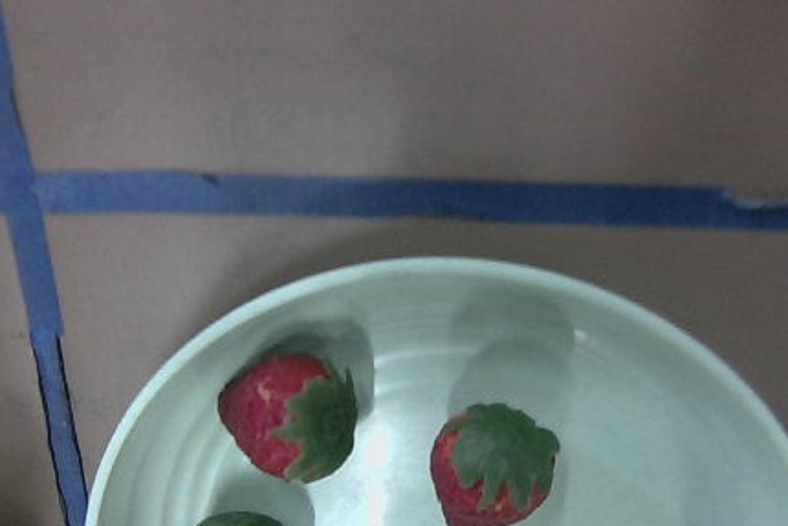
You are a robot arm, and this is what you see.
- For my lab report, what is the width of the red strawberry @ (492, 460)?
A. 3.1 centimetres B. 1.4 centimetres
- A
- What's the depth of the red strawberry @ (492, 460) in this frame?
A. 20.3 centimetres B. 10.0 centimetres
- A
